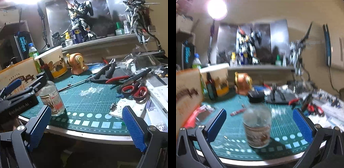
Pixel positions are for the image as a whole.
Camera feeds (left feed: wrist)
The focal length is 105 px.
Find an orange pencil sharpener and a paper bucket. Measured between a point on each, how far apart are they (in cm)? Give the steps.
Orange pencil sharpener: at (77, 64), depth ~ 49.4 cm
Paper bucket: at (54, 64), depth ~ 52.4 cm
Offset across the image ~ 12.7 cm
Depth offset = 52.4 - 49.4 = 3.0 cm
Distance = sqrt(offset across the image**2 + depth offset**2) = sqrt(12.7**2 + 3.0**2) = 13.0 cm
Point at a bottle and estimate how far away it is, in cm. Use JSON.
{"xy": [51, 99], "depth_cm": 23.4}
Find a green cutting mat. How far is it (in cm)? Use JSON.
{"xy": [87, 98], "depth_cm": 29.6}
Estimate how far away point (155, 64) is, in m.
0.314
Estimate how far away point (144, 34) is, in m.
0.391
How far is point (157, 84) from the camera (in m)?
0.245
